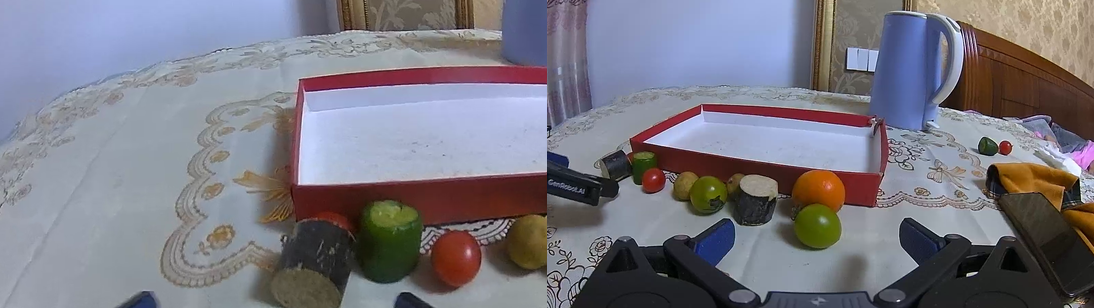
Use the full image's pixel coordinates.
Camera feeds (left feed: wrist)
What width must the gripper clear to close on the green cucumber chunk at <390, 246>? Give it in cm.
~3.2 cm
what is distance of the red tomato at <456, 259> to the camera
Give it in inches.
~6.3 in
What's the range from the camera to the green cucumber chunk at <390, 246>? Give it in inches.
~6.8 in
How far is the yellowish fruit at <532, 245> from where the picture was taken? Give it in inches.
~6.1 in
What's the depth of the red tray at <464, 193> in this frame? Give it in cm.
~18.9 cm
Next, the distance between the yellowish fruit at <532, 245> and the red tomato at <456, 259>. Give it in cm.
~4.4 cm
